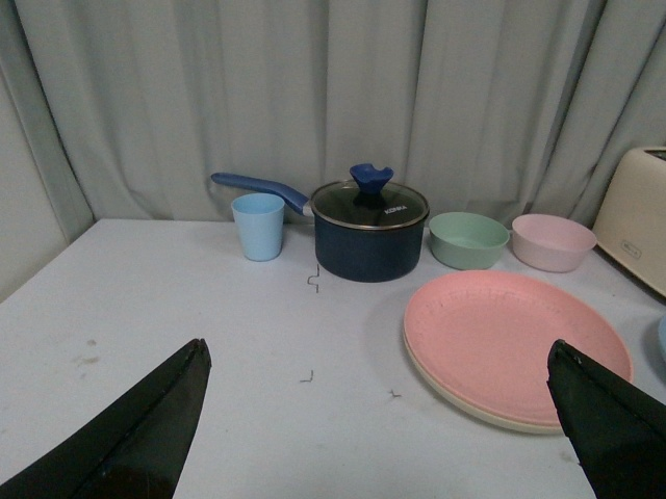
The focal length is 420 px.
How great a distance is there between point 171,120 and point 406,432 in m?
0.522

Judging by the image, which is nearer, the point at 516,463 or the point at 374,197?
the point at 516,463

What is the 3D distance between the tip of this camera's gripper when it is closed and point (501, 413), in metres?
0.312

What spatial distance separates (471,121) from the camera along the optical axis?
1.971 ft

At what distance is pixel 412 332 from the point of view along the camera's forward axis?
45.9 cm

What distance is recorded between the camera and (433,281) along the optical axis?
512mm

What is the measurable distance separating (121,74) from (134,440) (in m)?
0.639

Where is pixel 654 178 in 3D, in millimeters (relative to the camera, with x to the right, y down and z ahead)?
(437, -105, 559)

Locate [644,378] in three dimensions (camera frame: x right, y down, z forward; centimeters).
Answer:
(33.1, 13.1, 43.6)

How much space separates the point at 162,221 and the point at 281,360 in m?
0.409

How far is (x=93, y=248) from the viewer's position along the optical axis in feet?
2.114

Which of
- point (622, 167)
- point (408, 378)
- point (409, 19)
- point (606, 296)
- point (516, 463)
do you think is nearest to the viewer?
point (516, 463)

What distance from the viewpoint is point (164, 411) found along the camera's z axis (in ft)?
0.257

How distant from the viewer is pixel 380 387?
16.41 inches

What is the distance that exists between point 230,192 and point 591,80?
557 millimetres

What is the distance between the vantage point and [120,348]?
462mm

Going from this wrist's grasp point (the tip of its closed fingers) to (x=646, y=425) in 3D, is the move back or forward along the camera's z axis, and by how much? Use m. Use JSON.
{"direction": "back", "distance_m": 0.029}

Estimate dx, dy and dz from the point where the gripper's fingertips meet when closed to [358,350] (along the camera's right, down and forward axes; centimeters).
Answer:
(2.0, 8.5, 35.9)

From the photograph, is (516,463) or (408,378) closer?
(516,463)

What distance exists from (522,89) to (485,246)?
23.5cm

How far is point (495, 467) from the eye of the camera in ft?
1.136

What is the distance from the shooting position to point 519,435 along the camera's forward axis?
37.2cm

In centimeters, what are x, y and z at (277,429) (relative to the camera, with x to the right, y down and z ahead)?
(-5.0, 15.8, 37.5)

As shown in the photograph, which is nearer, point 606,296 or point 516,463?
point 516,463

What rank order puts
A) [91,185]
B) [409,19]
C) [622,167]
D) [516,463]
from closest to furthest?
[516,463], [409,19], [622,167], [91,185]

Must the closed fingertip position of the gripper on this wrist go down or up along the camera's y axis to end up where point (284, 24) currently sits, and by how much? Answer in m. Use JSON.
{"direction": "up", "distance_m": 0.320}

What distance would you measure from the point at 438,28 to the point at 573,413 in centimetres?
55.2
